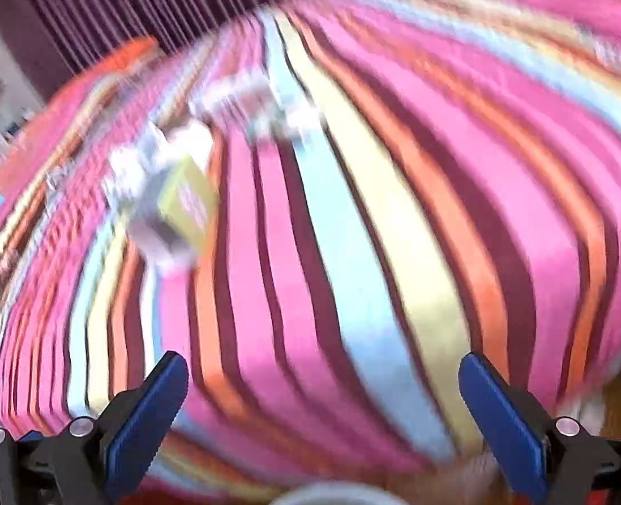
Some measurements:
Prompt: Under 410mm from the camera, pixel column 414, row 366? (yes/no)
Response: yes

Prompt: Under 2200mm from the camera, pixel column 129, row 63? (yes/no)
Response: yes

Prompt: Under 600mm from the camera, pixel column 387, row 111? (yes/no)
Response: yes

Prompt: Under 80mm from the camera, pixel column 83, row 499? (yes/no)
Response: yes

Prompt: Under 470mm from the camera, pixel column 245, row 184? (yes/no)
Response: yes

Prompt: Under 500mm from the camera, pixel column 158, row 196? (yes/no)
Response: yes

